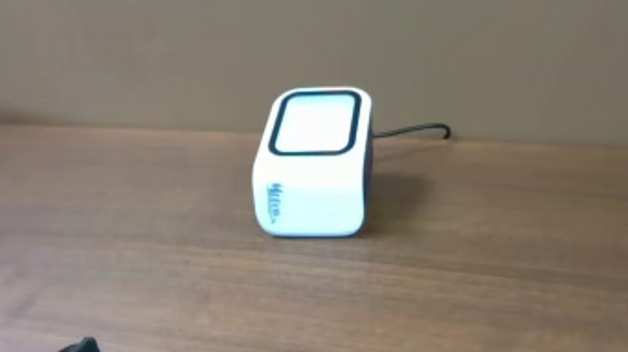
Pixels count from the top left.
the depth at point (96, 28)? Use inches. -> 28.9 in.
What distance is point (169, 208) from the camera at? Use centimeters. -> 57.4 cm.
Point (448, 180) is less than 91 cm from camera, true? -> Yes.
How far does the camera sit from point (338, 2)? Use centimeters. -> 61.4 cm.
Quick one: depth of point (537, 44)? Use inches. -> 22.0 in.
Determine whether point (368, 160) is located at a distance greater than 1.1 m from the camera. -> No.
